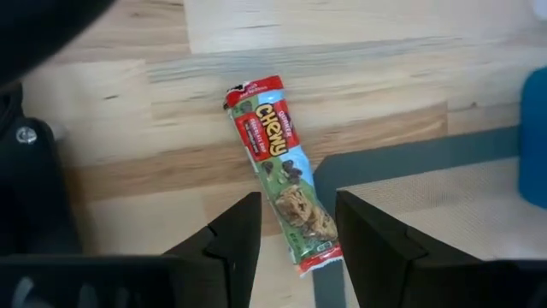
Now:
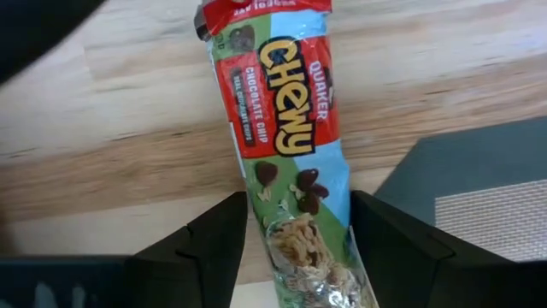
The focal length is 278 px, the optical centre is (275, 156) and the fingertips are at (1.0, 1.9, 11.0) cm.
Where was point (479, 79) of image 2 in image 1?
[353, 127]
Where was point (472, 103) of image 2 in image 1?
[350, 139]
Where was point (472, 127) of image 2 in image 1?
[350, 151]
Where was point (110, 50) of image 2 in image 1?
[165, 104]
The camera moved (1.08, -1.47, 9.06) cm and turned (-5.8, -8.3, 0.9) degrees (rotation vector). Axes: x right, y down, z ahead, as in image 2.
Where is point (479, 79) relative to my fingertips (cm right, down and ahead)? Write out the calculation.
In image 1: (353, 127)
Lens distortion: small
Corrected for the turn = (353, 127) rotated by (5.8, 8.3, -0.9) degrees = (400, 94)
Shift in x = 400 - 479 = -79 px
Pixels from centre = 400 - 275 = 125 px
Depth = (focal length * move right - pixels from centre * move ahead) / shift = (278 * 1.08 - 125 * 9.06) / (-79) = (300.24 - 1132.5) / (-79) = -832.26 / (-79) = 10.5 cm
Right of the camera = (x - centre x) * depth / focal length = (479 - 275) * 10.5 / 278 = 7.7 cm
Down from the camera = (y - centre y) * depth / focal length = (79 - 156) * 10.5 / 278 = -2.9 cm
Offset = (right, down, depth) - fingertips = (7.7, -2.9, 10.5) - (1.0, 1.9, 11.0) = (6.7, -4.8, -0.5) cm
Is that point where the fingertips would close? no
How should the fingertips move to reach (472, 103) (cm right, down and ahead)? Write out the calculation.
In image 1: (350, 139)
Lens distortion: small
Corrected for the turn = (350, 139) rotated by (5.8, 8.3, -0.9) degrees = (396, 107)
Shift in x = 396 - 472 = -76 px
Pixels from centre = 396 - 275 = 121 px
Depth = (focal length * move right - pixels from centre * move ahead) / shift = (278 * 1.08 - 121 * 9.06) / (-76) = (300.24 - 1096.26) / (-76) = -796.02 / (-76) = 10.5 cm
Right of the camera = (x - centre x) * depth / focal length = (472 - 275) * 10.5 / 278 = 7.4 cm
Down from the camera = (y - centre y) * depth / focal length = (103 - 156) * 10.5 / 278 = -2.0 cm
Offset = (right, down, depth) - fingertips = (7.4, -2.0, 10.5) - (1.0, 1.9, 11.0) = (6.4, -3.9, -0.5) cm
Is that point where the fingertips would close? no
